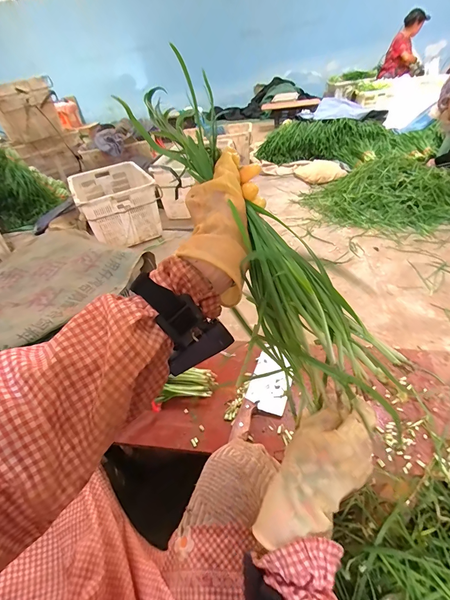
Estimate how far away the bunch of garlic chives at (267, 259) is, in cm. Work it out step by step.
Edge pixels: (157, 88), (397, 424)
Physical span: about 40.7 cm
Span in the image = sqrt((397 - 157)^2 + (424 - 88)^2) = 413 px
Focal length: about 310 px
Distance from the camera = focal length * physical span / span in the image = 310 * 40.7 / 413 = 30.5 cm
